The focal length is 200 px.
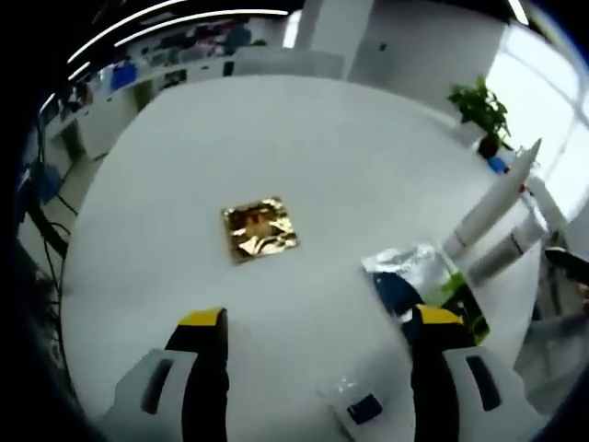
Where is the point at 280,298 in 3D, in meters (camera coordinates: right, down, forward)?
(-0.026, 0.056, 0.142)

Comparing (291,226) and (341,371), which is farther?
(291,226)

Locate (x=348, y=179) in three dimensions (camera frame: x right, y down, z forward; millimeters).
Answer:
(45, -62, 248)

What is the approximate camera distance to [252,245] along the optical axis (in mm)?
165

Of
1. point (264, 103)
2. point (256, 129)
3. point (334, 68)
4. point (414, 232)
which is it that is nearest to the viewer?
point (414, 232)

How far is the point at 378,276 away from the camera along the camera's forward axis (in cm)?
16.6

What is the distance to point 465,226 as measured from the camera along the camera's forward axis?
0.166m

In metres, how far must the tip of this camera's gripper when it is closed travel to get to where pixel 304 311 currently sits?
0.021

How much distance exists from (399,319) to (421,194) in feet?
0.665

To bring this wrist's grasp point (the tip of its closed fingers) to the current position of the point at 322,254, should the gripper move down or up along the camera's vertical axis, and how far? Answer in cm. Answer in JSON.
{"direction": "up", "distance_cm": 2.5}

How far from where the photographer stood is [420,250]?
0.636 feet

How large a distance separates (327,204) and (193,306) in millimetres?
165

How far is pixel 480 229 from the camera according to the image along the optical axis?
0.151 meters

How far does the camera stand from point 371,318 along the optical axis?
5.65 inches

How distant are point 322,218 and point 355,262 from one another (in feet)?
0.185

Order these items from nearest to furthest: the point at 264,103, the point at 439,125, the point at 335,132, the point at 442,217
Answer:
1. the point at 442,217
2. the point at 335,132
3. the point at 264,103
4. the point at 439,125

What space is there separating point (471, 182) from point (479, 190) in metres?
0.028

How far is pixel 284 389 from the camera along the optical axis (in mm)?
100

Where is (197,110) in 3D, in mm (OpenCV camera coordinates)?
(-265, -264, 329)

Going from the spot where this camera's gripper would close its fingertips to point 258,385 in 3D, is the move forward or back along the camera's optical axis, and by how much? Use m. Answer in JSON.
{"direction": "back", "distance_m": 0.026}

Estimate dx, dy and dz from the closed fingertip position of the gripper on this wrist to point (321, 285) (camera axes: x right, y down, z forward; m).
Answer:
(0.009, -0.002, 0.031)

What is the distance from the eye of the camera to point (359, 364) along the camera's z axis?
4.68 inches

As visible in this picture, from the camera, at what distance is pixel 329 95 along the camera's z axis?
522 millimetres

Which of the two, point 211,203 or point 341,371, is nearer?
point 341,371

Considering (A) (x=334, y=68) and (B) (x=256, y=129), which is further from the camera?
(A) (x=334, y=68)

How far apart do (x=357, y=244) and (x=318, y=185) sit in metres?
0.086

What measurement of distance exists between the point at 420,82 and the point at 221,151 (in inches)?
104.94
